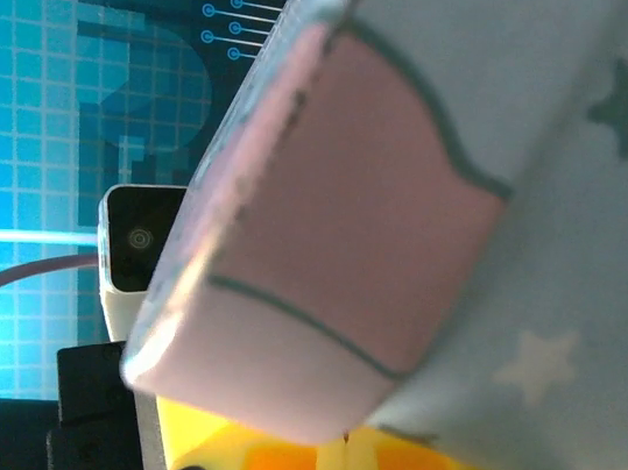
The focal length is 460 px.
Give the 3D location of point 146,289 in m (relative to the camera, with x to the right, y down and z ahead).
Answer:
(-0.063, 0.020, 0.174)

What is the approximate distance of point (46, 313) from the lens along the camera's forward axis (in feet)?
2.22

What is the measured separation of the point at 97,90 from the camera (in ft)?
2.17

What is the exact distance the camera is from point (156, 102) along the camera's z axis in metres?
0.68

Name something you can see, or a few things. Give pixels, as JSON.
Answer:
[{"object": "tin box", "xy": [524, 197]}]

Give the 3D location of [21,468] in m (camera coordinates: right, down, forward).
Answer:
(-0.119, 0.095, 0.188)

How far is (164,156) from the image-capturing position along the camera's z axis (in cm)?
69.1

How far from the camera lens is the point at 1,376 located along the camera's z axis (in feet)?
2.21

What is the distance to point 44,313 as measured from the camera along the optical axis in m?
0.68

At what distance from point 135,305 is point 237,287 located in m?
0.15

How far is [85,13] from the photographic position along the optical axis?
64.8cm

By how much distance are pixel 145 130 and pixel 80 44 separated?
5.44 inches

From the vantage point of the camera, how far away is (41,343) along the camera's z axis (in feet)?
2.23

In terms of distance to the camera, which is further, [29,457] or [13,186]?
[13,186]

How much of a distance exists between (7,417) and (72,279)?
0.52 m

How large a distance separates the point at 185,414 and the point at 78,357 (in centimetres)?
7.0

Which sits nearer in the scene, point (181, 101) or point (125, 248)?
point (125, 248)

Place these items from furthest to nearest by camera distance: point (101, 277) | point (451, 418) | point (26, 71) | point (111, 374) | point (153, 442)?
point (26, 71), point (101, 277), point (111, 374), point (153, 442), point (451, 418)
